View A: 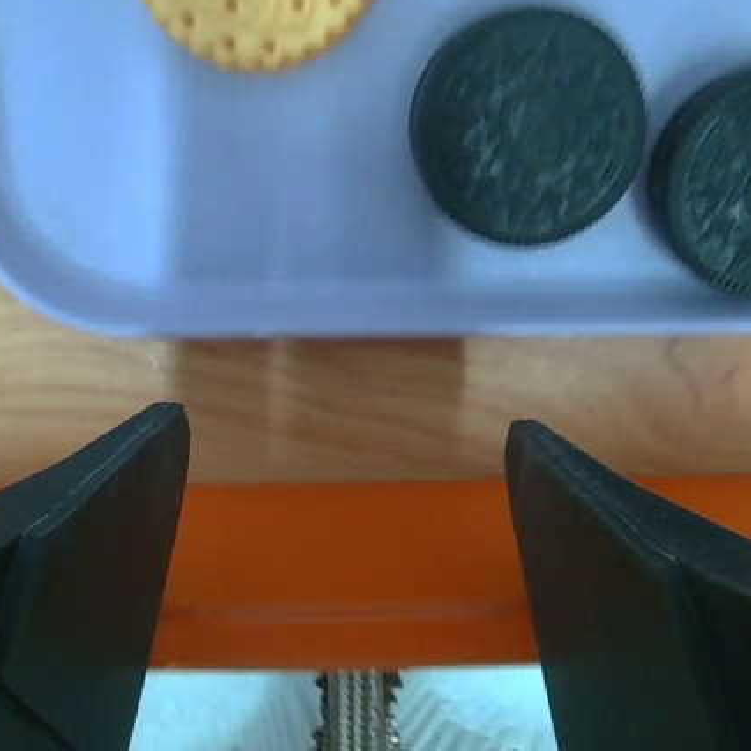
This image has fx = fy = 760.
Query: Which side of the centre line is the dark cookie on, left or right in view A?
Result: right
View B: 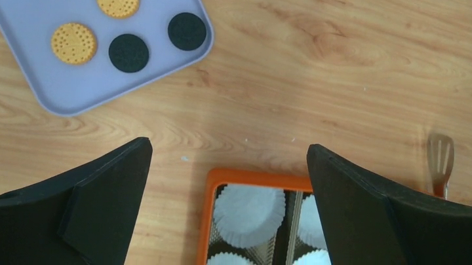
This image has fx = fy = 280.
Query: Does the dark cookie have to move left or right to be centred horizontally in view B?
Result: right
